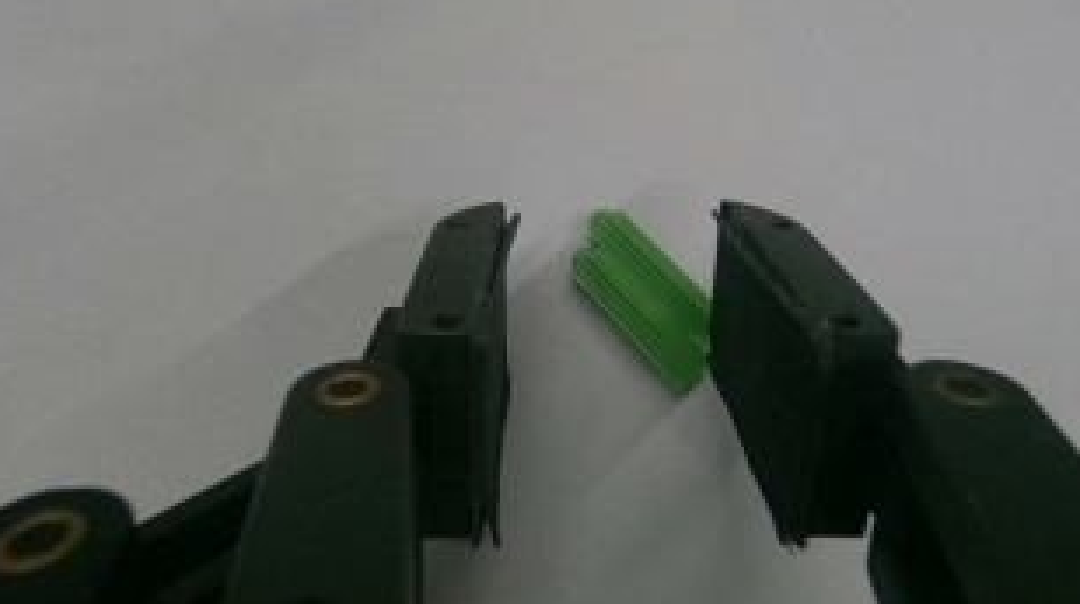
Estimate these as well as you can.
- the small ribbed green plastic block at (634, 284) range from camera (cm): 11.7
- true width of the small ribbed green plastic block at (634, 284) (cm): 1.3
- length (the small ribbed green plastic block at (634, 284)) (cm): 2.6
